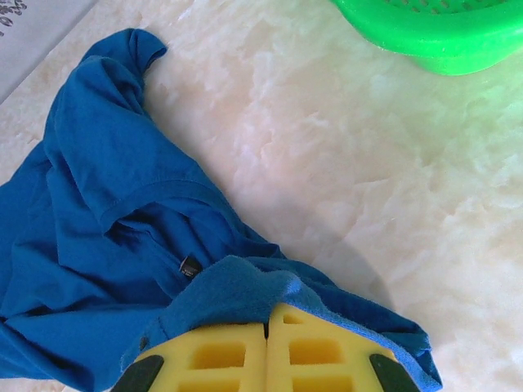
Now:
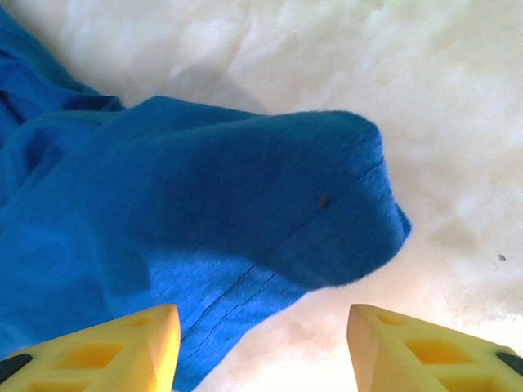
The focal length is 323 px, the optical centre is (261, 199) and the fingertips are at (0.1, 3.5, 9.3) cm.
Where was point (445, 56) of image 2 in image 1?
[498, 253]
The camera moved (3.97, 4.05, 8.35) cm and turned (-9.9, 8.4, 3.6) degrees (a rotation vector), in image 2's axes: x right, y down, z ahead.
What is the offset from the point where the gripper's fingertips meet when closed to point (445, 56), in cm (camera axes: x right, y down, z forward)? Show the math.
Match in image 1: (498, 253)
Lens distortion: small
Without the rotation = (498, 253) rotated by (9.9, -8.4, -3.6) degrees = (431, 182)
Disparity in y = 182 - 56 = 126 px
Pixels from centre = 182 - 199 = -17 px
Depth = (focal length * move down - pixels from centre * move ahead) / disparity = (323 * 4.05 - (-17) * 8.35) / 126 = (1308.15 - (-141.95)) / 126 = 1450.1 / 126 = 11.5 cm
Right of the camera: about 6.7 cm
Down from the camera: about -5.2 cm
From the fingertips = (right, down, depth) - fingertips = (6.7, -5.2, 11.5) - (0.1, 3.5, 9.3) = (6.6, -8.7, 2.2) cm
If I closed now, would that point be between the fingertips? no
